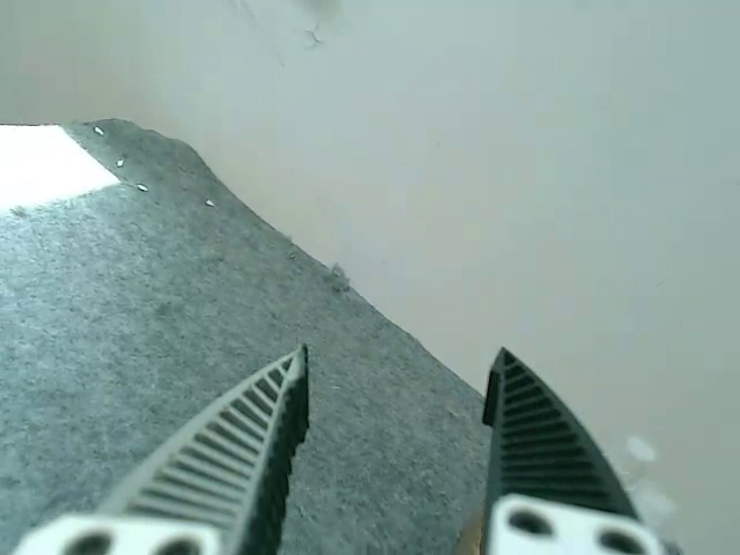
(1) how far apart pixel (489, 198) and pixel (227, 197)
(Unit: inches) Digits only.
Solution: 11.2
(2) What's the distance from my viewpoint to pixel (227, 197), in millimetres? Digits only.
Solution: 580
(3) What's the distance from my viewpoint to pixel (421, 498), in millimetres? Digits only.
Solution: 384
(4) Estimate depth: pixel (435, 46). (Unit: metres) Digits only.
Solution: 0.507
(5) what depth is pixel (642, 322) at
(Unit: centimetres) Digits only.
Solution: 48.8
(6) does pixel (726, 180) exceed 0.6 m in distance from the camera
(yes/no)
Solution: no
